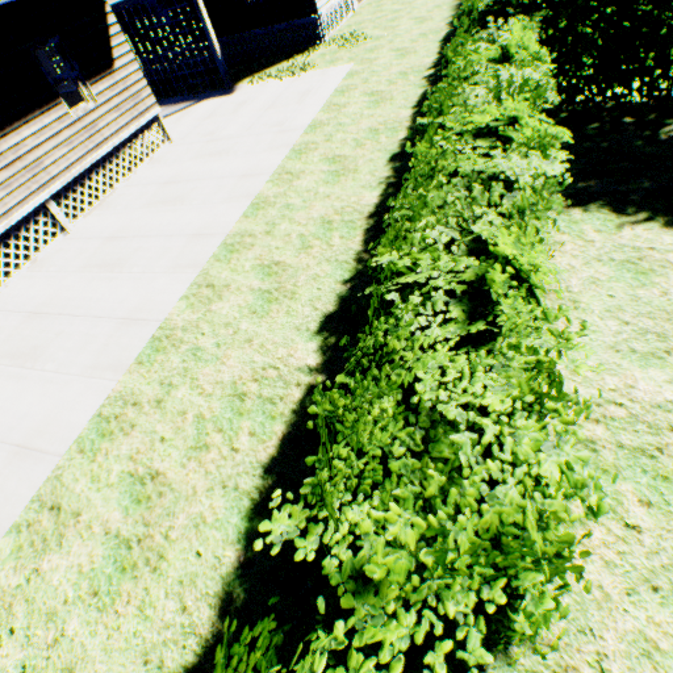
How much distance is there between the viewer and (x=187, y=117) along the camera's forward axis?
1511 cm

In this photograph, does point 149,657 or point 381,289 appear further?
point 149,657

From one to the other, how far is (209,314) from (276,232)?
7.64ft

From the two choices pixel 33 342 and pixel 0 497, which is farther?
pixel 33 342

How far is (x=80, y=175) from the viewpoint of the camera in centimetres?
1073

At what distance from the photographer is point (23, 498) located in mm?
5322

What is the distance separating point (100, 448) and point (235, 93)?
14.9m

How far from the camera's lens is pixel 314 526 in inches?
88.2

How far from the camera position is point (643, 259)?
5.62 meters

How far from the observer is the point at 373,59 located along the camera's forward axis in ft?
47.8

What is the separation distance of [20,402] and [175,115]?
1330 cm

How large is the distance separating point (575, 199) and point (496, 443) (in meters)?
6.13

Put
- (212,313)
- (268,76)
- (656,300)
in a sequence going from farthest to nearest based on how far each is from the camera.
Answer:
(268,76) > (212,313) > (656,300)

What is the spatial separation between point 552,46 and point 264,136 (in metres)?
7.51

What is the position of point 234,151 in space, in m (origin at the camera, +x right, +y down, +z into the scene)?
(-2.90, -5.26, 11.69)

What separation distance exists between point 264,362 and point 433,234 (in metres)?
3.27

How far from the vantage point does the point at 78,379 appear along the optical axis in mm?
6630

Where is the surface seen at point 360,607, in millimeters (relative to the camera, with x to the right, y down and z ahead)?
(105, 1191, 1902)

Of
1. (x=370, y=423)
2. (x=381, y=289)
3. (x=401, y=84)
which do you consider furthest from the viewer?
(x=401, y=84)

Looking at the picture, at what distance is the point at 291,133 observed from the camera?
11.6 meters

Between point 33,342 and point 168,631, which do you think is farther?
point 33,342

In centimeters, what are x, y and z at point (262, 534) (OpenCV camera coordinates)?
(-76, 200, 435)

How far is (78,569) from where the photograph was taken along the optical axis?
4.55 m
